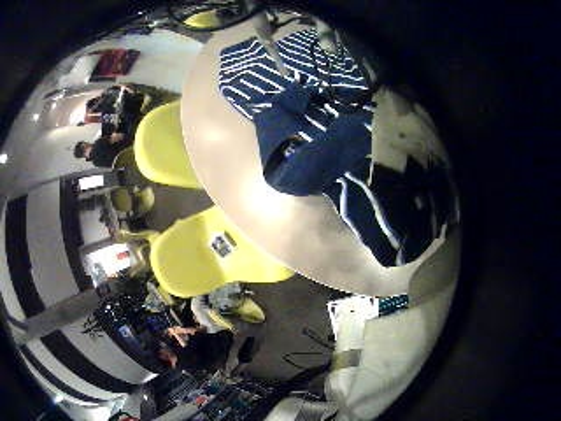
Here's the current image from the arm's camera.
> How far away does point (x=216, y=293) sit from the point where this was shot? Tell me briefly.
Measured from the camera, point (x=216, y=293) is 1.225 metres away.
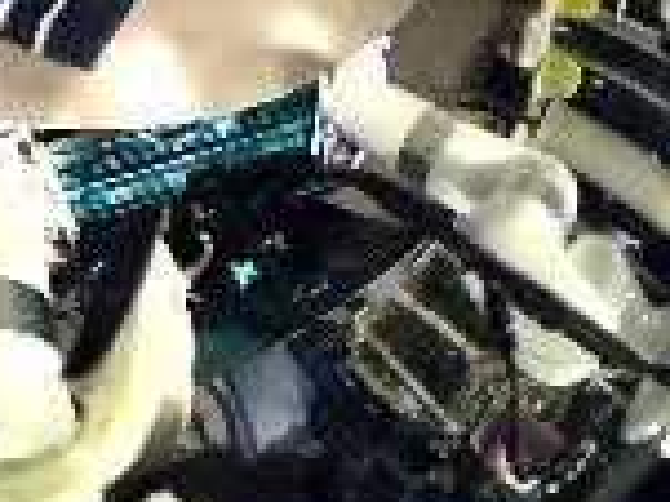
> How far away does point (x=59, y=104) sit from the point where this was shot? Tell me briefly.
Measured from the camera, point (x=59, y=104) is 0.155 metres away.
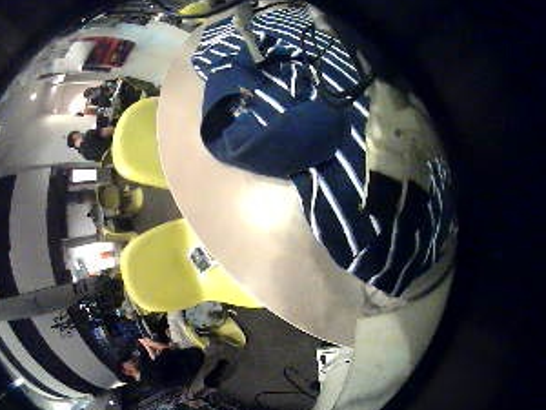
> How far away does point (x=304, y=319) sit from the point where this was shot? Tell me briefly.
Measured from the camera, point (x=304, y=319) is 0.139 metres away.
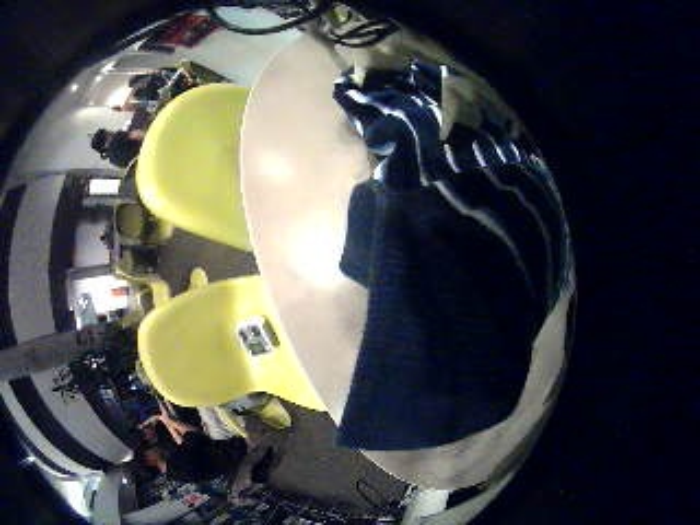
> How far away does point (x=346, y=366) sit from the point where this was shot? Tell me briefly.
Measured from the camera, point (x=346, y=366) is 0.116 metres away.
